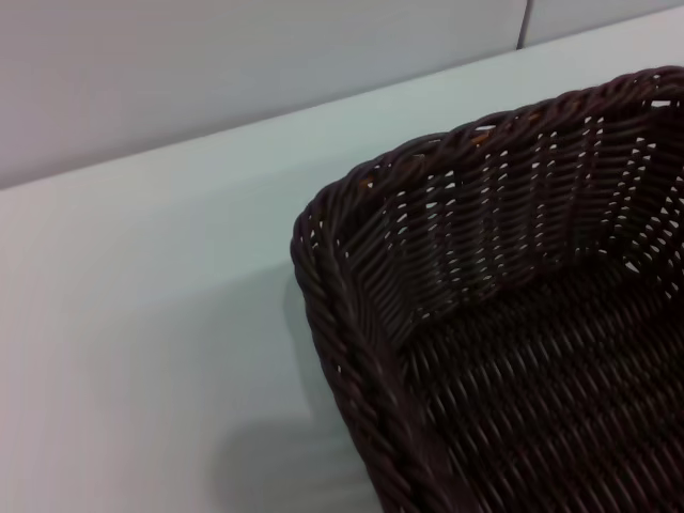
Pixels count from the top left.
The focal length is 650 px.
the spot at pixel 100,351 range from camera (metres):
0.374
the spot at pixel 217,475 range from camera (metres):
0.332
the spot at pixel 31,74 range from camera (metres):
0.377
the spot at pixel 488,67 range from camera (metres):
0.490
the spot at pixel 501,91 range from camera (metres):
0.473
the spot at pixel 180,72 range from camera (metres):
0.406
